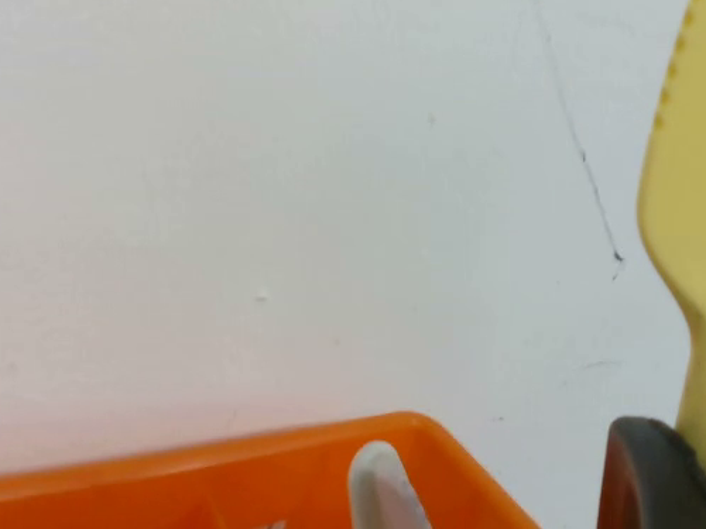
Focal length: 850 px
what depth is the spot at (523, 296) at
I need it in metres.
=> 0.292 metres
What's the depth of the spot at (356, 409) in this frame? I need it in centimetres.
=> 28.2 centimetres
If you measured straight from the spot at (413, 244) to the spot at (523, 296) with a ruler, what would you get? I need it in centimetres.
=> 4.9 centimetres
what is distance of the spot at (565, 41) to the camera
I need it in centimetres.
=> 26.3 centimetres
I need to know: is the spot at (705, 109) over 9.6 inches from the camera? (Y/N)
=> N
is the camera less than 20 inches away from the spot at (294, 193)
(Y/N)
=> Y
